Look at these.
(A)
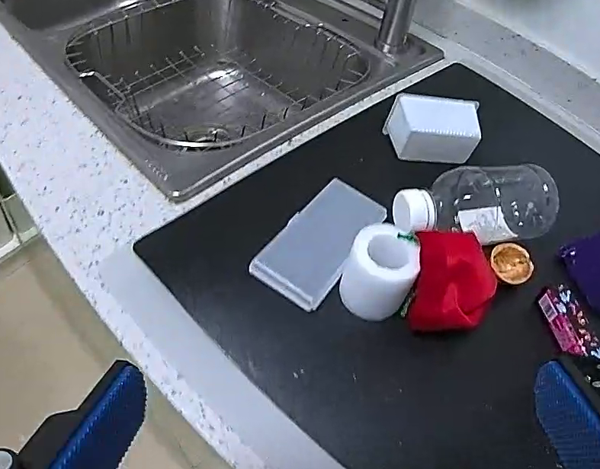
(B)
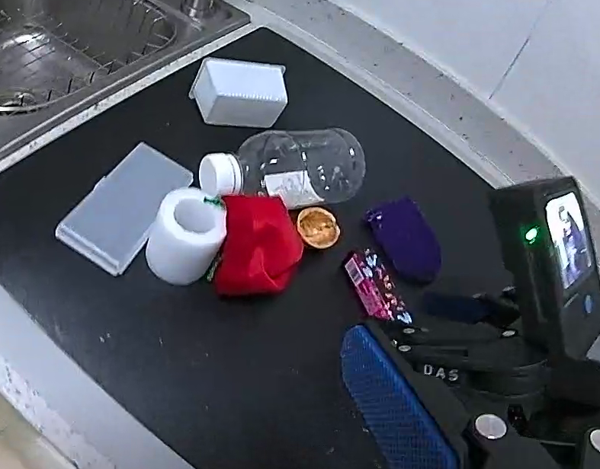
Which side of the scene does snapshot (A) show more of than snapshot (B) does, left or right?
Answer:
left
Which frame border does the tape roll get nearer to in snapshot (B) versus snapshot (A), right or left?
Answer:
left
